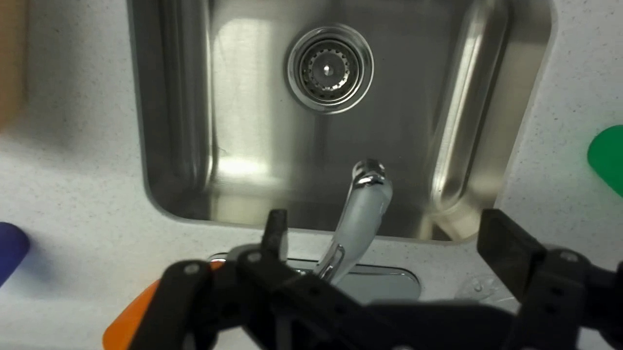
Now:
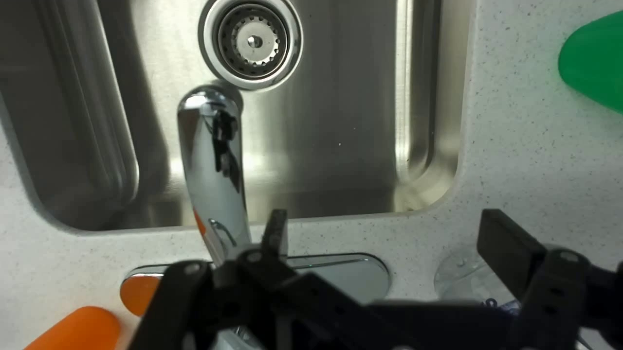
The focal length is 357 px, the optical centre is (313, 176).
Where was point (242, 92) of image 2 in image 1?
[309, 112]
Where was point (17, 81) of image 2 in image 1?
[149, 90]
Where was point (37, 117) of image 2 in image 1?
[155, 119]
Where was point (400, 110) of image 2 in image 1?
[443, 149]
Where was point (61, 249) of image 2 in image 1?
[160, 229]
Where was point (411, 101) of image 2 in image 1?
[454, 144]
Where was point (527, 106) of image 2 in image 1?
[557, 178]
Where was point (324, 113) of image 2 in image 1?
[377, 139]
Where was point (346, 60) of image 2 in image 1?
[405, 100]
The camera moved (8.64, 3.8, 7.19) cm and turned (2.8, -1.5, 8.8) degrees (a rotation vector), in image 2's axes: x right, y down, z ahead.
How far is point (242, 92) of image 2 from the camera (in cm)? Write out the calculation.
Same point in image 1: (309, 112)
Lens distortion: small
Corrected for the turn = (309, 112) rotated by (-2.8, 1.5, -8.8) degrees = (310, 130)
Parallax in x = 310 - 242 = 68 px
Pixels from centre = 310 - 313 = -3 px
Depth = (focal length * move right - pixels from centre * move ahead) / parallax = (357 * 8.64 - (-3) * 7.19) / 68 = (3084.48 - (-21.57)) / 68 = 3106.05 / 68 = 45.7 cm
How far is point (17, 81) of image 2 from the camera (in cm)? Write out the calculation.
Same point in image 1: (149, 90)
Lens distortion: small
Corrected for the turn = (149, 90) rotated by (-2.8, 1.5, -8.8) degrees = (152, 134)
Parallax in x = 152 - 17 = 135 px
Pixels from centre = 152 - 313 = -161 px
Depth = (focal length * move right - pixels from centre * move ahead) / parallax = (357 * 8.64 - (-161) * 7.19) / 135 = (3084.48 - (-1157.59)) / 135 = 4242.07 / 135 = 31.4 cm
